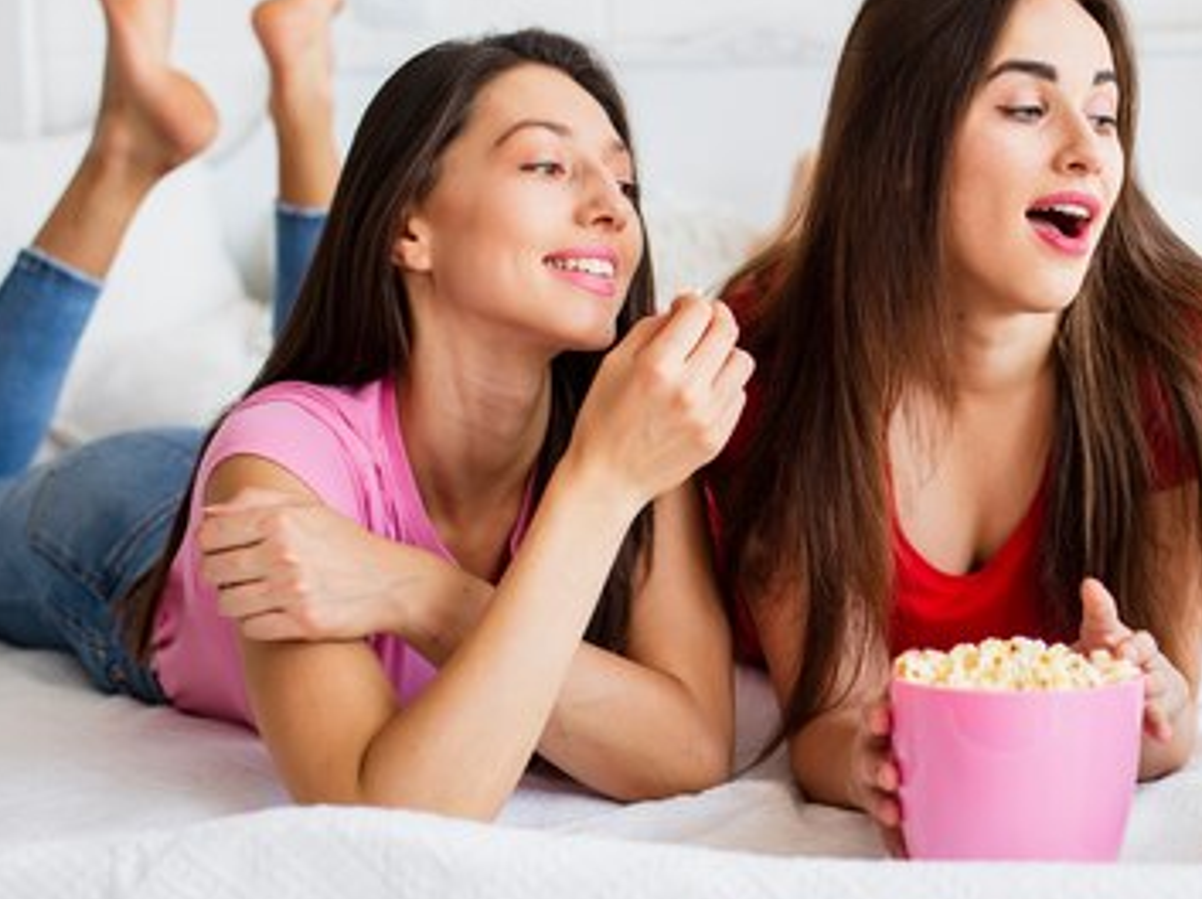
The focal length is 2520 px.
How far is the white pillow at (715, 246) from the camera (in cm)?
263.3
